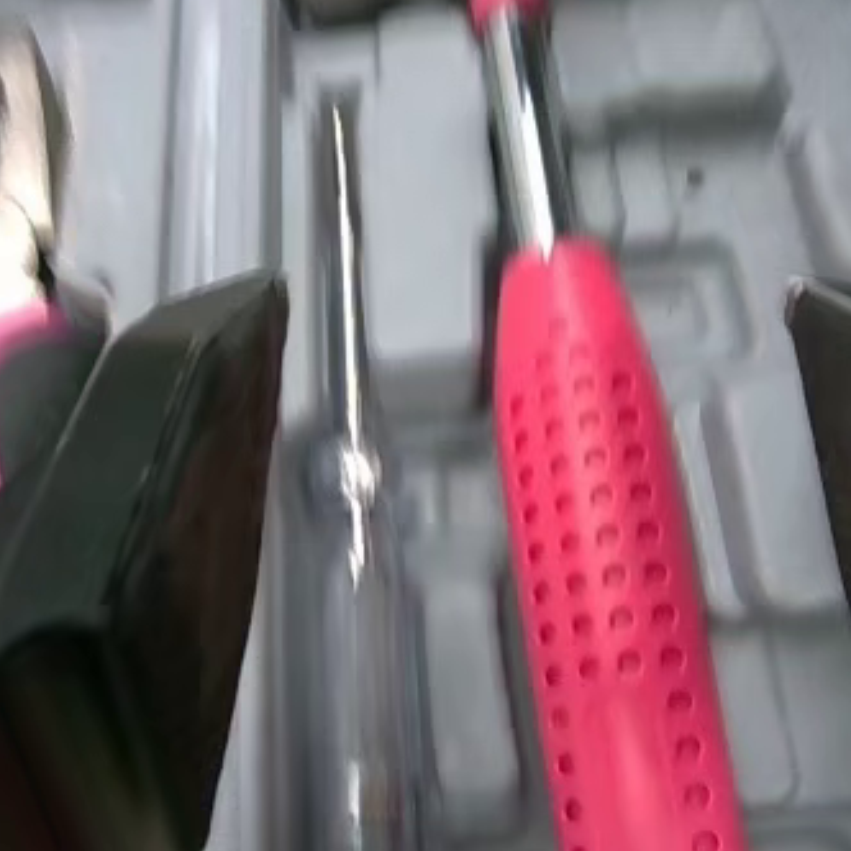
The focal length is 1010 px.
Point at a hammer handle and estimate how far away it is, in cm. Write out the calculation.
Position in the image: (601, 547)
Edges: (521, 605), (698, 578)
Apparent span = √((698 - 521)² + (605 - 578)²) = 179 px
Physical span ≈ 2.0 cm
Depth = focal length × physical span / apparent span = 1010 × 2.0 / 179 = 11.3 cm
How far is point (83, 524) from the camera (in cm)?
5.9
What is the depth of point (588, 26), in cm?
16.2
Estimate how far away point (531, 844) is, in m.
0.115
